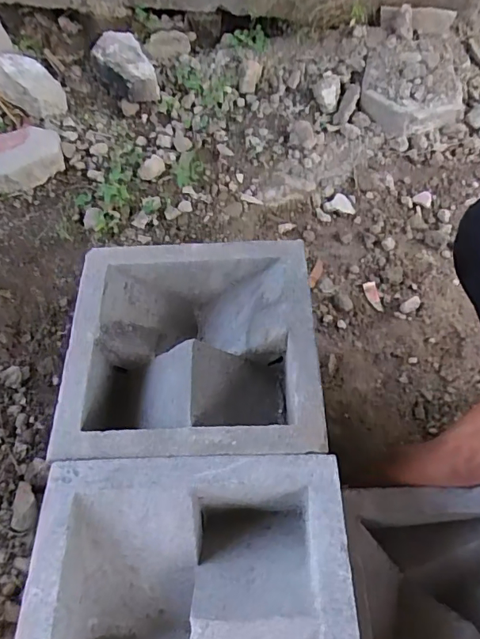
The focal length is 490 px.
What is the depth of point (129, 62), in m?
0.960
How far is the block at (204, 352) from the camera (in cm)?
41.8
